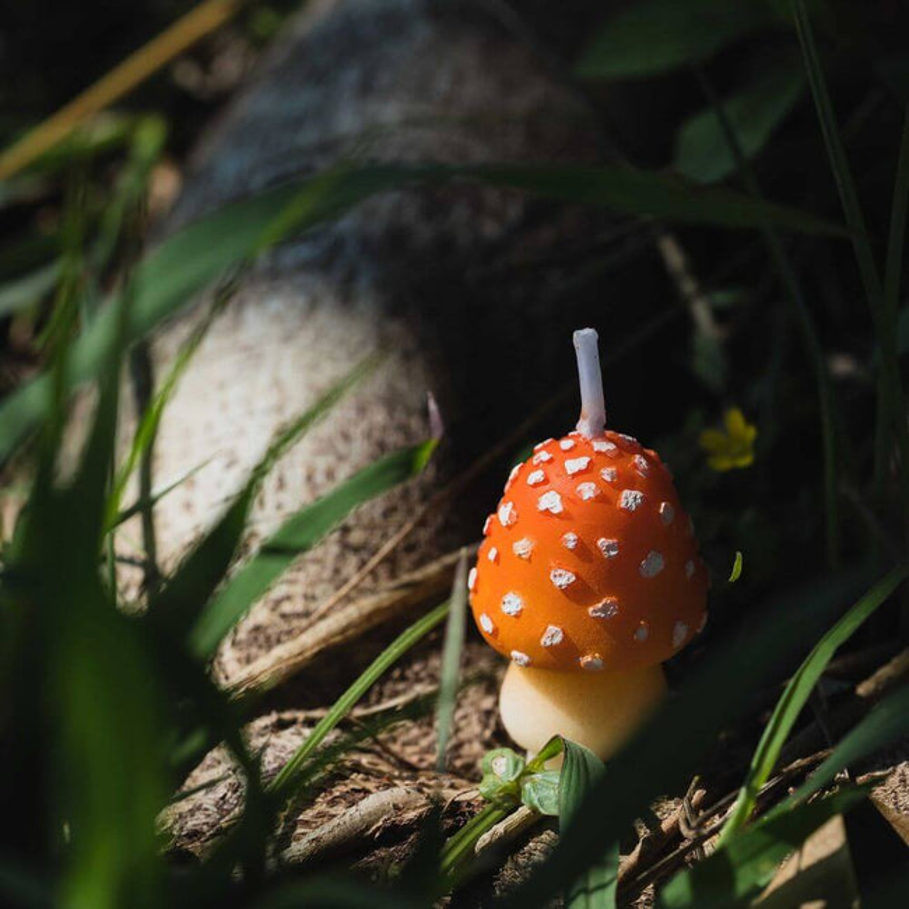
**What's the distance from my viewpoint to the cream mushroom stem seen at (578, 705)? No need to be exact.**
12 in

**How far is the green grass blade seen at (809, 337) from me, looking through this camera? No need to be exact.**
12 in

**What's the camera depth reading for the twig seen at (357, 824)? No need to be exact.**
11 in

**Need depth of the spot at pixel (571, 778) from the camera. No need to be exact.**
11 in

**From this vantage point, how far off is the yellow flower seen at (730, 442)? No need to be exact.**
13 in

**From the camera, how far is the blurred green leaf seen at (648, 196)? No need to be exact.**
11 in

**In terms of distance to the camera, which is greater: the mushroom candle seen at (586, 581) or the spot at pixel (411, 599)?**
The spot at pixel (411, 599)

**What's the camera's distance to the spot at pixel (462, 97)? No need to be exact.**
17 in

